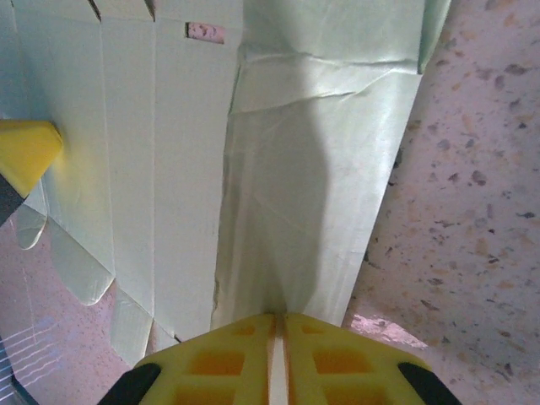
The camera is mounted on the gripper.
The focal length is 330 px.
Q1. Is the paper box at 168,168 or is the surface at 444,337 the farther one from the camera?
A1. paper box at 168,168

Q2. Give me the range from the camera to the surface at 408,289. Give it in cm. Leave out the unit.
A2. 9

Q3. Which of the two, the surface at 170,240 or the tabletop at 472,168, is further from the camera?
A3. surface at 170,240

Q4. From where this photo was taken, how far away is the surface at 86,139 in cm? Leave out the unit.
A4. 18

